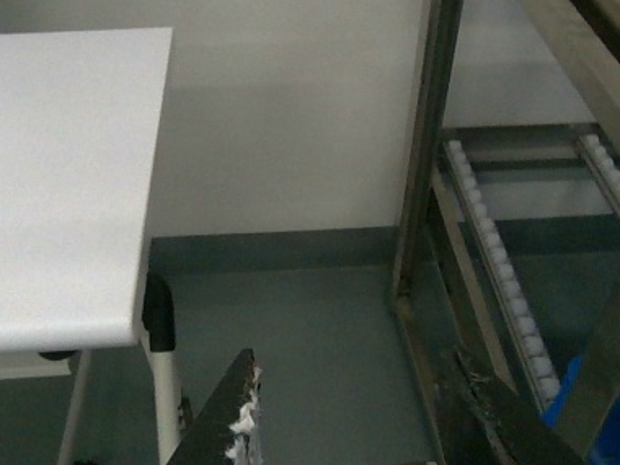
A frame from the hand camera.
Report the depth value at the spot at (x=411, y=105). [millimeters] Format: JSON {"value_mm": 1069}
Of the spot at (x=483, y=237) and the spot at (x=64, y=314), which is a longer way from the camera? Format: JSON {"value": "spot at (x=483, y=237)"}
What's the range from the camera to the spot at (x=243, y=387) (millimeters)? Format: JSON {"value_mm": 85}
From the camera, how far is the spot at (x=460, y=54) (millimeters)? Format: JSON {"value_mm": 1166}
